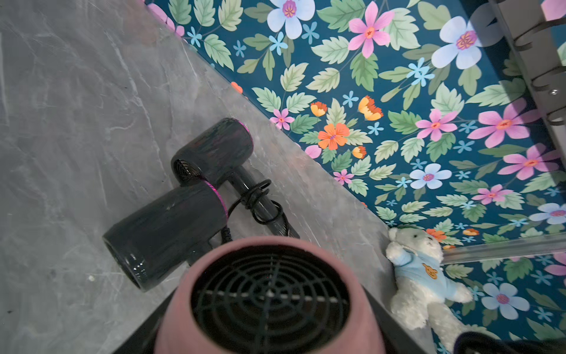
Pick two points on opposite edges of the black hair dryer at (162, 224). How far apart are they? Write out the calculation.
Real span ~ 19.4 cm
Endpoints: (109, 250), (254, 181)
Apparent span = sqrt((254 - 109)**2 + (250 - 181)**2) = 161 px
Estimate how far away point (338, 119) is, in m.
0.470
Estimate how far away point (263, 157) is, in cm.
42.6
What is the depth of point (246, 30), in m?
0.394
